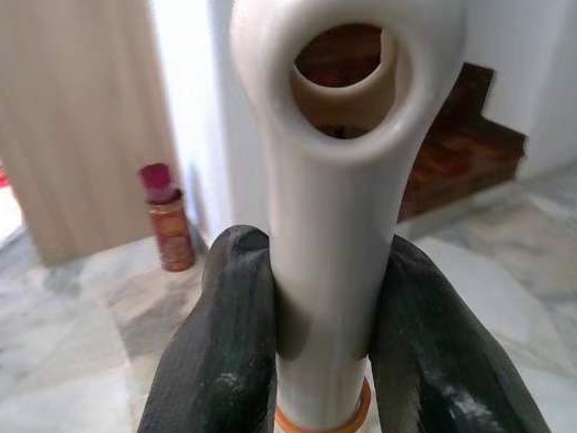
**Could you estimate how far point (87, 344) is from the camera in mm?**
The camera is 1018 millimetres from point (87, 344).

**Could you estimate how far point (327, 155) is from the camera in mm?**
The camera is 60 millimetres from point (327, 155).

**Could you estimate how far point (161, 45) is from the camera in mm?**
The camera is 1075 millimetres from point (161, 45).

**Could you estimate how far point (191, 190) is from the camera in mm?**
The camera is 1215 millimetres from point (191, 190).

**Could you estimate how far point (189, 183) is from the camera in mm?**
The camera is 1221 millimetres from point (189, 183).

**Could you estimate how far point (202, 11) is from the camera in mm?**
The camera is 801 millimetres from point (202, 11).

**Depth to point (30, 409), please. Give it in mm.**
Approximately 889 millimetres.

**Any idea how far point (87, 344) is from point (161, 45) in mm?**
I'd say 723 millimetres.

